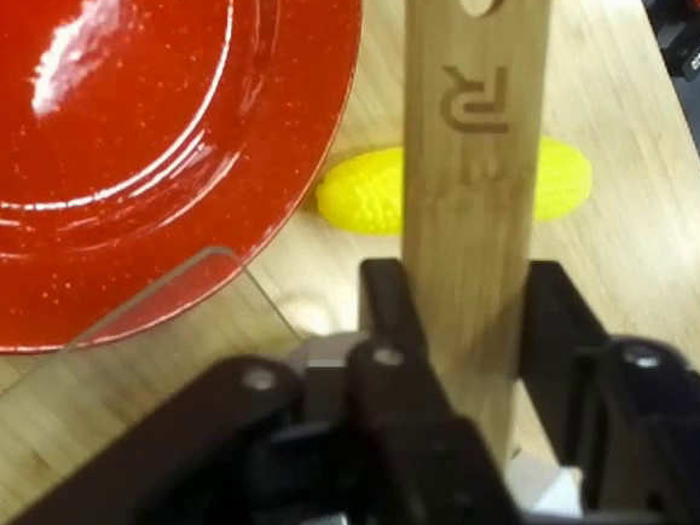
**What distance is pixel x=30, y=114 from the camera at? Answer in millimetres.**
320

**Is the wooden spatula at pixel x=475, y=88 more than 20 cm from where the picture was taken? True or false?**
False.

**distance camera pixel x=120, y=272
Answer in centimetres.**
34.0

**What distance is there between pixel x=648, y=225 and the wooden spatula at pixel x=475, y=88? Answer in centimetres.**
44.1

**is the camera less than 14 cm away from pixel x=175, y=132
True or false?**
False.

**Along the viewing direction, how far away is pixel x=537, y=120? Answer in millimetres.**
152

